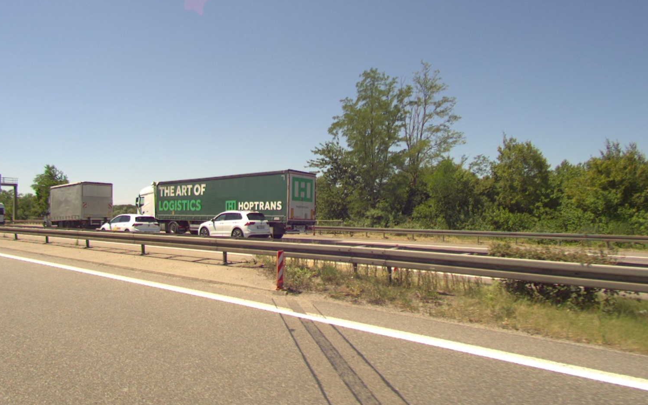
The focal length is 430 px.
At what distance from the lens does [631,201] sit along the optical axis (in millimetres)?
24601

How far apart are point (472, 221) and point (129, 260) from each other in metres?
22.3

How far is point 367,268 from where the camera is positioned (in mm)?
7993

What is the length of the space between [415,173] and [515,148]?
22.8 feet

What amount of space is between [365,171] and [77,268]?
2645cm

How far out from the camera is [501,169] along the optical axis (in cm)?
2971

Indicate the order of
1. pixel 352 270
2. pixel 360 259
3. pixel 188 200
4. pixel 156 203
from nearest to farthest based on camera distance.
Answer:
1. pixel 360 259
2. pixel 352 270
3. pixel 188 200
4. pixel 156 203

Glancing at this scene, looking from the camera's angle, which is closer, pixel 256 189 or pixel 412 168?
pixel 256 189

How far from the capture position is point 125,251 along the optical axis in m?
14.8

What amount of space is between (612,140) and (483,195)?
772cm

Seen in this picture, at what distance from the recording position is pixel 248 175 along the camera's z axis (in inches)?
1049

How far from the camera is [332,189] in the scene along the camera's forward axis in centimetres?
2491

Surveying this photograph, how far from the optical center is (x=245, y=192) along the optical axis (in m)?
26.5

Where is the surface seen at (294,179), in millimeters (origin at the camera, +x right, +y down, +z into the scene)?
(-1660, -1270, 24200)

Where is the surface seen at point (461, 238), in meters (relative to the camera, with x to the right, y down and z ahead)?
(8.59, 2.20, 28.04)

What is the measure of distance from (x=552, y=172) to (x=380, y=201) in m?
11.5

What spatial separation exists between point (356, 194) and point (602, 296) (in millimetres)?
28456

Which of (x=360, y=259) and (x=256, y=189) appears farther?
(x=256, y=189)

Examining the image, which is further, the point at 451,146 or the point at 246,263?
the point at 451,146

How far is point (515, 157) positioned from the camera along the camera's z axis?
29.7 meters

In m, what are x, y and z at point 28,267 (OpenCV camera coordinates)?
(-7.92, 1.70, 11.03)

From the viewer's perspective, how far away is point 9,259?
1330 centimetres

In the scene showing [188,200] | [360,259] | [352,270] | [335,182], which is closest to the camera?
[360,259]
